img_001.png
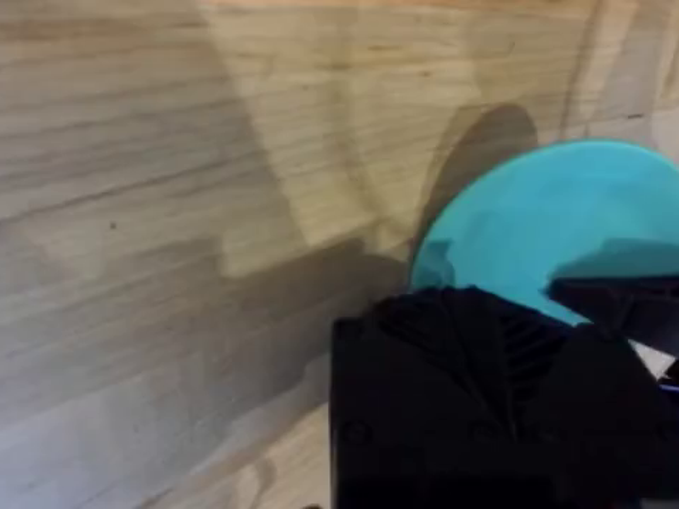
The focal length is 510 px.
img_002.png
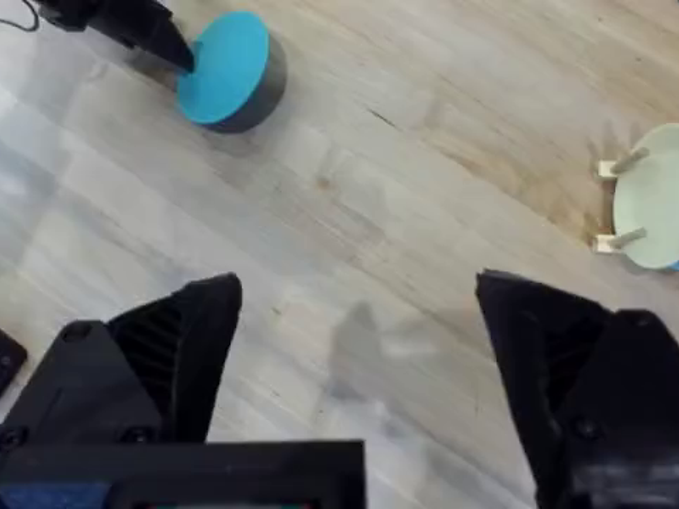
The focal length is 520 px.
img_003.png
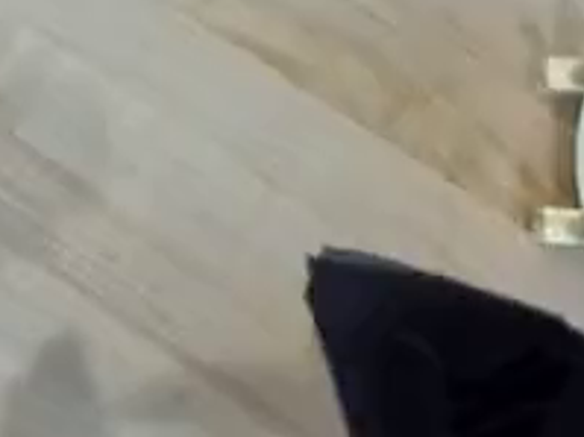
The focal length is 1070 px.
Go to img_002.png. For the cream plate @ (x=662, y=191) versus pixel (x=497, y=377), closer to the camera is the cream plate @ (x=662, y=191).
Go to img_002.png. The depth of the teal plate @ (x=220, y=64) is 49.1 centimetres.
